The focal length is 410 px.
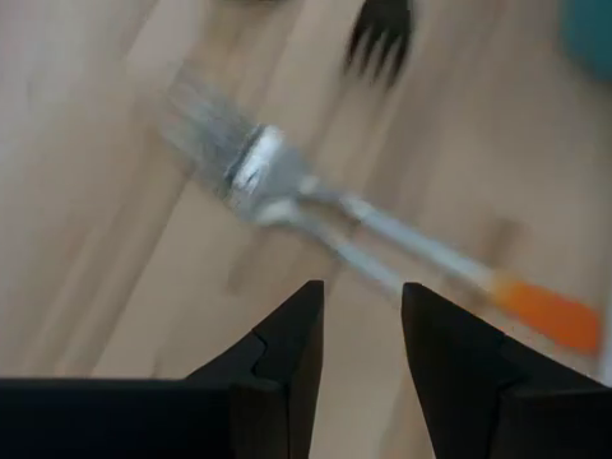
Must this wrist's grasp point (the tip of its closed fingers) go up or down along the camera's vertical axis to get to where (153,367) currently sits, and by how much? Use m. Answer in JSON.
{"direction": "down", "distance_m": 0.033}

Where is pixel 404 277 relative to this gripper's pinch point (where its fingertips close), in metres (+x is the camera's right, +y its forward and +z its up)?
(0.024, 0.061, 0.000)

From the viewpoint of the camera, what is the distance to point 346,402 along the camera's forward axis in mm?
163

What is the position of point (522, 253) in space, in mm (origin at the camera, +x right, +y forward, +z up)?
(95, 175, -10)

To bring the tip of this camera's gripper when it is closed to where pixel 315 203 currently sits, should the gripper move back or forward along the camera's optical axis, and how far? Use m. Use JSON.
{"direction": "forward", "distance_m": 0.064}

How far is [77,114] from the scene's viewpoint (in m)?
0.176

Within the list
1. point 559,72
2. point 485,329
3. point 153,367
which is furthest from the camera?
point 559,72

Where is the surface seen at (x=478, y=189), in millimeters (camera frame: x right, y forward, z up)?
(76, 178, 18)

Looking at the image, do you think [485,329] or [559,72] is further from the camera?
[559,72]

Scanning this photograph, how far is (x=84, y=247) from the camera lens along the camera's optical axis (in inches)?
6.62

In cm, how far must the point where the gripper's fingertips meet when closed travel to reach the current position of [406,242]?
6.9

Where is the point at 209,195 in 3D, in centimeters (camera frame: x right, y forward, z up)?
(-3.9, 17.3, 1.4)

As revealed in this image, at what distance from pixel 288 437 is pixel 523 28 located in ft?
0.688

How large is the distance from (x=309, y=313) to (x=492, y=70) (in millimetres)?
161

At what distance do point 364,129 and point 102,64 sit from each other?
0.114 meters

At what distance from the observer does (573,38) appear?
175 mm

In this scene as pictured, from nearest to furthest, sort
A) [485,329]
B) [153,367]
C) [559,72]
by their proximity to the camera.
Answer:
[485,329] → [153,367] → [559,72]

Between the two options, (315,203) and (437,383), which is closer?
(437,383)

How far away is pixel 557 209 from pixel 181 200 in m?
0.164

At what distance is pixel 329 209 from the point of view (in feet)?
0.567

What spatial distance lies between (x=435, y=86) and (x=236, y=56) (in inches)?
3.52

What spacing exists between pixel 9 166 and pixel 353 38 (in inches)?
6.01

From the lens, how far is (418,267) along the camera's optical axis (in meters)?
0.171

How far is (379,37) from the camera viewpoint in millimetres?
184

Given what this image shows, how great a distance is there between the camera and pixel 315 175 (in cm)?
17.5

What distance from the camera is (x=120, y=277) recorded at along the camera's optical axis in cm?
16.7

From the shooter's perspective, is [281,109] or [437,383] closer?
[437,383]
